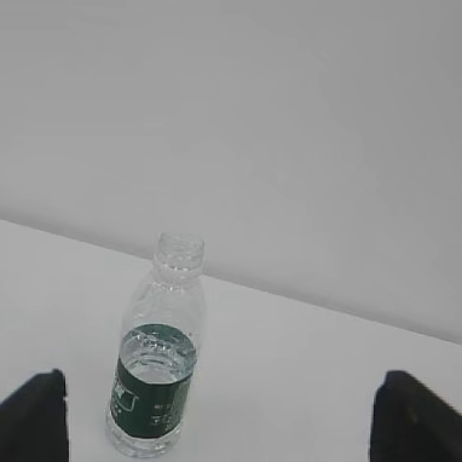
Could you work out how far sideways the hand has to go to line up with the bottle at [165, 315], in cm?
left by 3.0
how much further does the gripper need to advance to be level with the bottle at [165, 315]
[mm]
242
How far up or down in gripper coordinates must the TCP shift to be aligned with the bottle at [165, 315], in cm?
down by 11.5
